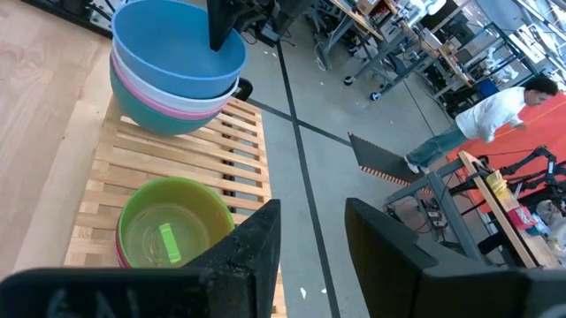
(1) Sliding the white bowl @ <183, 104> straight sideways out of the frame, which way is the shorter trip, right or left?
Solution: Left.
(2) Would swinging the camera right bring the teal bowl @ <164, 124> closer to the middle of the image?
Solution: No.
(3) If one arm comes in from the left edge of the photo and another from the right, which arm is farther from the white bowl @ <183, 104>, left or right?
Solution: Right.
